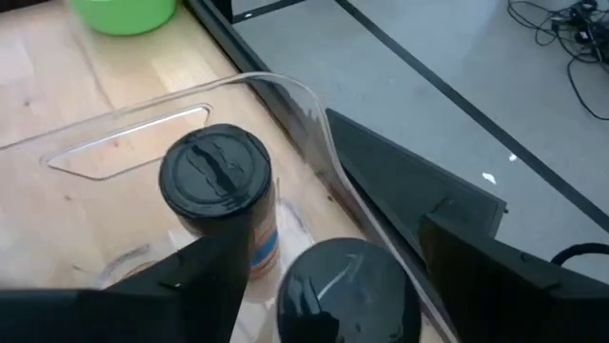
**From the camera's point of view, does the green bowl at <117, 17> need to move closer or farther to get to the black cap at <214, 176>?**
Closer.

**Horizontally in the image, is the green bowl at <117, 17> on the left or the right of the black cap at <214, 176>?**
Left.

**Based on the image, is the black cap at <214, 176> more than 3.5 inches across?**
No.

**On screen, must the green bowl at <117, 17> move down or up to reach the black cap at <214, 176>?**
Down.

